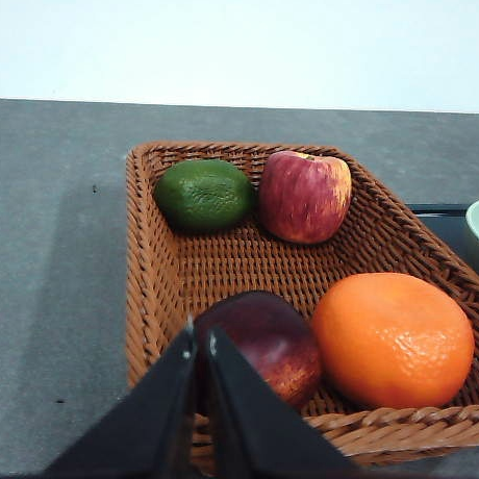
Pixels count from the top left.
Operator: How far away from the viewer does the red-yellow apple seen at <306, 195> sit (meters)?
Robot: The depth is 0.344m.
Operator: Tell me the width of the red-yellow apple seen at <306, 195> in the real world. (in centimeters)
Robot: Around 6.8cm, I'd say.
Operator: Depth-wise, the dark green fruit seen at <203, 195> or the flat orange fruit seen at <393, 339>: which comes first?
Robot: The flat orange fruit is closer.
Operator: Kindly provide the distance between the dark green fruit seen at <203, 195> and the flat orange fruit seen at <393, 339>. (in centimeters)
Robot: approx 18.0cm
